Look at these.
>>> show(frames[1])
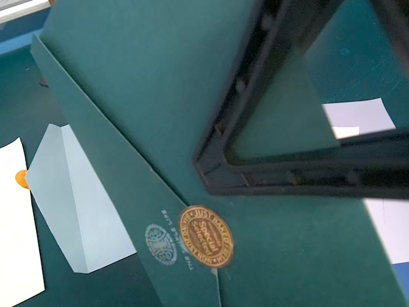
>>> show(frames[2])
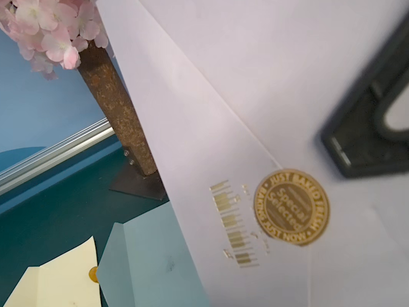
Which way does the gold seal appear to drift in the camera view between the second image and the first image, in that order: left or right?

left

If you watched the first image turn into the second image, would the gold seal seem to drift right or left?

right

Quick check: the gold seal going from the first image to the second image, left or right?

right

